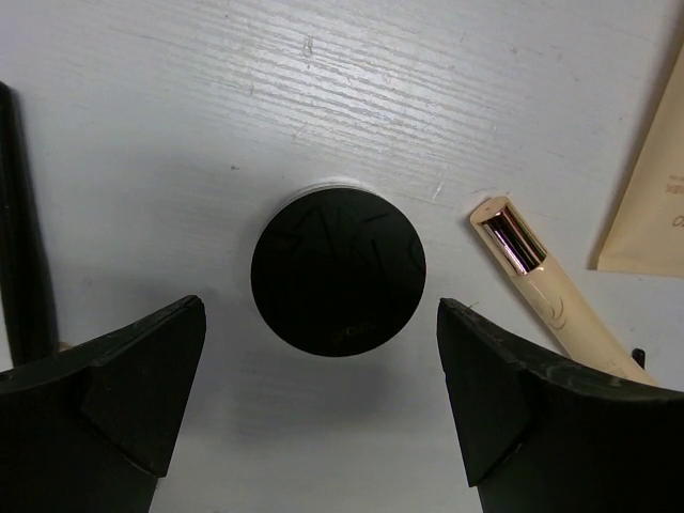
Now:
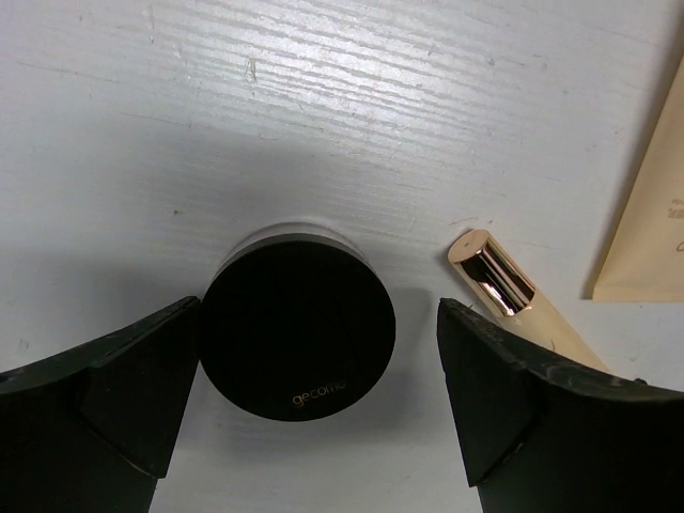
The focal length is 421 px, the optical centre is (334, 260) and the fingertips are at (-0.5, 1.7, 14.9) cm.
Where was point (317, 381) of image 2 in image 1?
[353, 319]
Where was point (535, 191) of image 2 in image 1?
[548, 167]
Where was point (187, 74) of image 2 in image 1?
[253, 46]
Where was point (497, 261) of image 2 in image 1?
[514, 223]
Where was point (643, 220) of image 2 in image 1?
[644, 195]
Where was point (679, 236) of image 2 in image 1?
[675, 211]
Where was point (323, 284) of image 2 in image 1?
[365, 229]
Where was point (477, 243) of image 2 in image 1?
[497, 206]
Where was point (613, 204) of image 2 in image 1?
[617, 183]
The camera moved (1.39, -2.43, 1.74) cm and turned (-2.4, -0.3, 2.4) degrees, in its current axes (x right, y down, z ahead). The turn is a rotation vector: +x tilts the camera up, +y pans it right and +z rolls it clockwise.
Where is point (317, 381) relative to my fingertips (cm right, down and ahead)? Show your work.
In image 1: (353, 319)
Lens distortion: small
With the camera's turn undone = (353, 319) rotated by (2.4, 0.3, -2.4) degrees = (357, 300)
Shift in y = 300 - 381 = -81 px
Pixels from centre = 300 - 260 = 40 px
Depth = (focal length * move down - pixels from centre * move ahead) / shift = (421 * (-2.43) - 40 * 1.74) / (-81) = (-1023.03 - 69.6) / (-81) = -1092.63 / (-81) = 13.5 cm
Right of the camera = (x - centre x) * depth / focal length = (317 - 334) * 13.5 / 421 = -0.5 cm
Down from the camera = (y - centre y) * depth / focal length = (381 - 260) * 13.5 / 421 = 3.9 cm
From the fingertips = (right, down, depth) - fingertips = (-0.5, 3.9, 13.5) - (-0.5, 1.7, 14.9) = (0.0, 2.2, -1.4) cm
Between the fingers? maybe
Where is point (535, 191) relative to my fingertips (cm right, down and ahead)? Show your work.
In image 1: (548, 167)
Lens distortion: small
With the camera's turn undone = (548, 167) rotated by (2.4, 0.3, -2.4) degrees = (549, 139)
Shift in y = 139 - 191 = -52 px
Pixels from centre = 139 - 260 = -121 px
Depth = (focal length * move down - pixels from centre * move ahead) / shift = (421 * (-2.43) - (-121) * 1.74) / (-52) = (-1023.03 - (-210.54)) / (-52) = -812.49 / (-52) = 15.6 cm
Right of the camera ~ 7.6 cm
Down from the camera ~ -2.6 cm
From the fingertips = (right, down, depth) - fingertips = (7.6, -2.6, 15.6) - (-0.5, 1.7, 14.9) = (8.1, -4.3, 0.7) cm
Between the fingers? no
